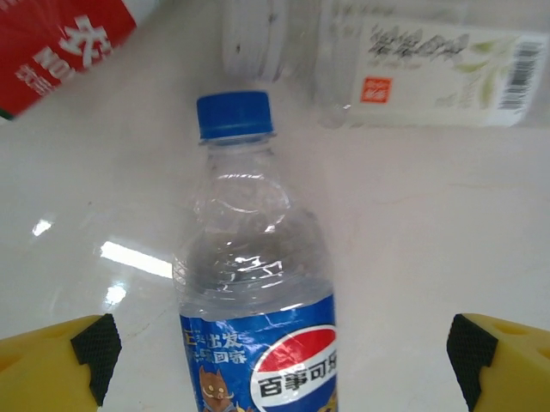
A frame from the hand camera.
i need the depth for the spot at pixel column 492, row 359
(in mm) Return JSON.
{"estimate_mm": 74}
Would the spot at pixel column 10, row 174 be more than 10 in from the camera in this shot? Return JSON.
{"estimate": false}
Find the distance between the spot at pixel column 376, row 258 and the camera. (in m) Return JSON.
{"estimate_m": 0.204}
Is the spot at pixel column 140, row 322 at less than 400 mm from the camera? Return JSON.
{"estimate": true}
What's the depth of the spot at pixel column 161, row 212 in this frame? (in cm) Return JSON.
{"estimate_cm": 16.7}
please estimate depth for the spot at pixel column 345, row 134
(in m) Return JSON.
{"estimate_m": 0.178}
